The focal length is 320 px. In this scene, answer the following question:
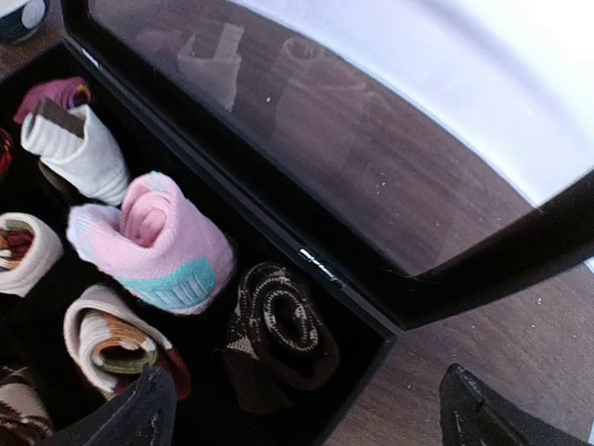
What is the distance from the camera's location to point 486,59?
28.9 cm

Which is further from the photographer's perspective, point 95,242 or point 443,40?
point 443,40

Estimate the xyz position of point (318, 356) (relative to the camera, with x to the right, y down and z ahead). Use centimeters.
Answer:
(0.8, 6.0, 13.0)

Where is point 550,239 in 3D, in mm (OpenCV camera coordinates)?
(82, 6, 81)

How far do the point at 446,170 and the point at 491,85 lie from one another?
124mm

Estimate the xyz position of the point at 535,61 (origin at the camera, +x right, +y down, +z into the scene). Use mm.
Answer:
(262, -178, 255)

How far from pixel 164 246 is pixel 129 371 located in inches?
2.58

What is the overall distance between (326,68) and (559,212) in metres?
0.33

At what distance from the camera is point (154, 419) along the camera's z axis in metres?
0.08

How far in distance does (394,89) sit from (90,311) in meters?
0.40

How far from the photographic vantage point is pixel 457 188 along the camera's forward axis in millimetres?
328

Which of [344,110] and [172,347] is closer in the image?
[172,347]

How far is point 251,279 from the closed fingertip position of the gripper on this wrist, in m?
0.08

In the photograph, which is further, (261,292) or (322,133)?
(322,133)

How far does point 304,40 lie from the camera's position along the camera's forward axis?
0.36 m

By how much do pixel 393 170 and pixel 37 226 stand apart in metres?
0.30

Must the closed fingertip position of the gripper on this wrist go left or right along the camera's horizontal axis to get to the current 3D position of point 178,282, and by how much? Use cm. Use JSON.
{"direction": "left", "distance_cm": 5.2}

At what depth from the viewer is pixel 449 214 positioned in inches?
12.19

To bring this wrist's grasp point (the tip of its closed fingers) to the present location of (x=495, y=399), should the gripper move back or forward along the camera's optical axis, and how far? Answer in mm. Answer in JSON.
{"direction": "back", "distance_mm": 28}

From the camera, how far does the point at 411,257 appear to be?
275 mm

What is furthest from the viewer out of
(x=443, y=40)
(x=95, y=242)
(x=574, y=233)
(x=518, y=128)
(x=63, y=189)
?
(x=518, y=128)

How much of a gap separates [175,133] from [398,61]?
0.994 feet

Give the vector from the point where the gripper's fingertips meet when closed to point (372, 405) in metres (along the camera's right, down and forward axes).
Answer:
(0.054, 0.090, 0.121)

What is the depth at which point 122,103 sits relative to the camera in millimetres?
182

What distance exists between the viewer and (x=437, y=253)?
28.5cm

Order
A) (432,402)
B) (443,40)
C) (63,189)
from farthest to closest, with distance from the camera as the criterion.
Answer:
(443,40), (432,402), (63,189)

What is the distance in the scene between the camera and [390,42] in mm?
337
